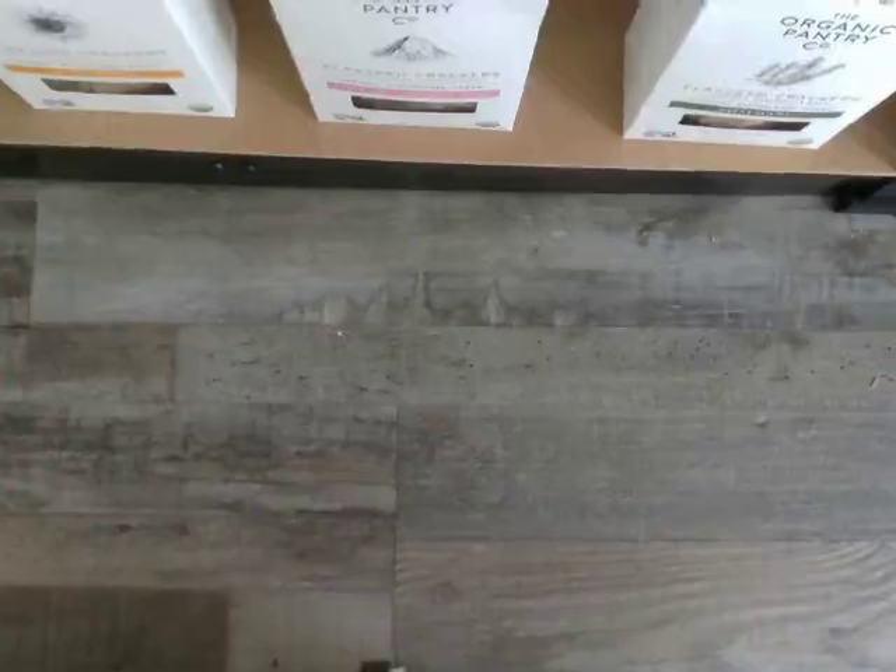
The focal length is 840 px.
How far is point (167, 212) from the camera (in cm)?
58.2
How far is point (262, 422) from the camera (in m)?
0.57
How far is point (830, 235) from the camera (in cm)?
59.6
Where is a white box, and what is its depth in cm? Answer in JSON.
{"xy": [381, 62], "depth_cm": 42.1}
